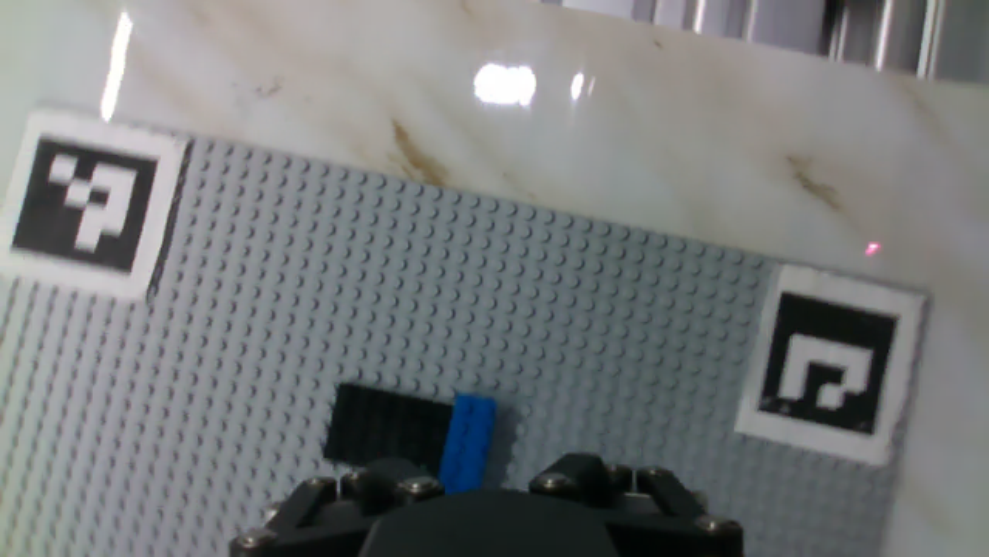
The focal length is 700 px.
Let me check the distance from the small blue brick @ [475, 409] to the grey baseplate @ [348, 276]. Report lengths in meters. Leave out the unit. 0.075
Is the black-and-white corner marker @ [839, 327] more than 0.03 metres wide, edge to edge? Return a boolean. True
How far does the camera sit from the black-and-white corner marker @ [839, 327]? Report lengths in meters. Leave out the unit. 0.288
